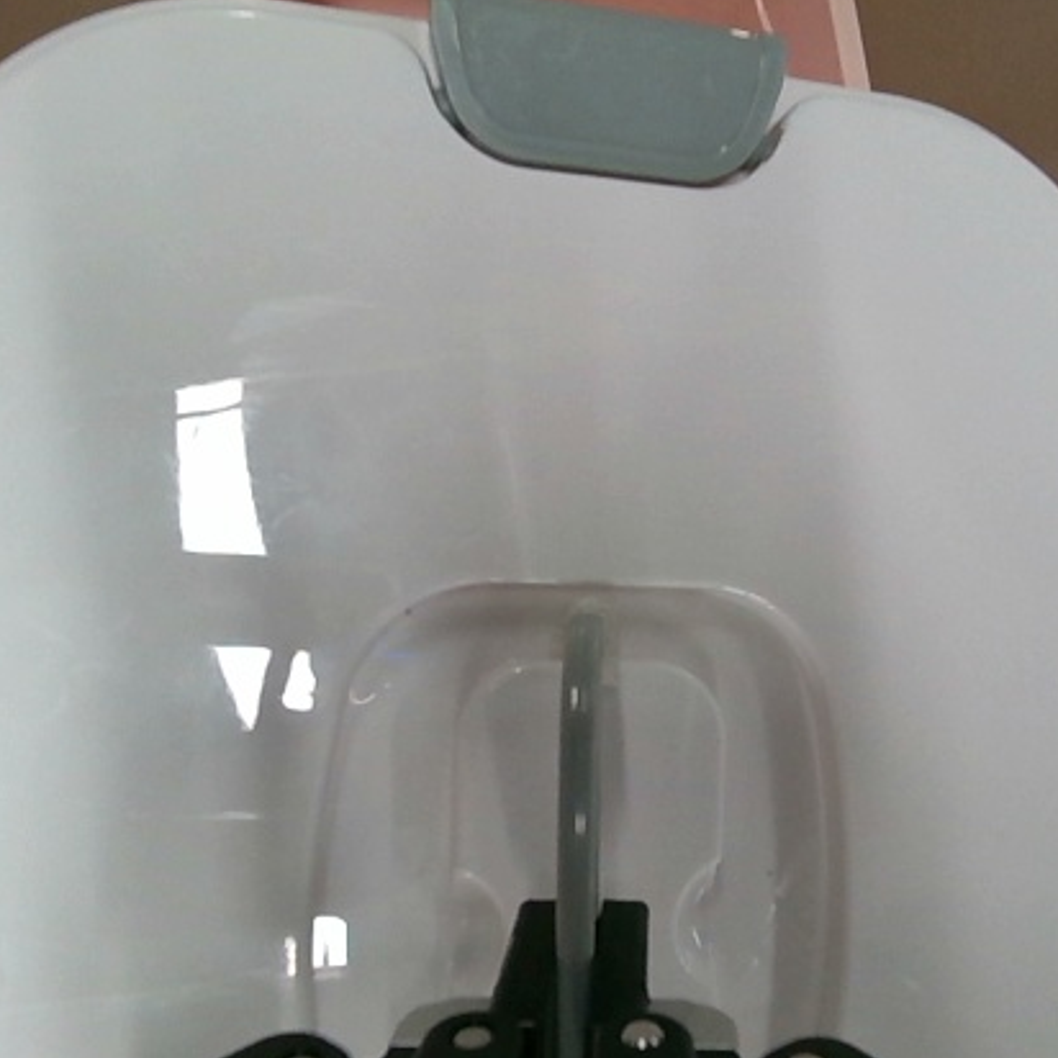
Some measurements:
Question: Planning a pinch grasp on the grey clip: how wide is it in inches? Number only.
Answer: 1.0

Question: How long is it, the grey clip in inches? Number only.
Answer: 2.2

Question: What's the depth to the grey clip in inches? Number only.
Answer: 6.6

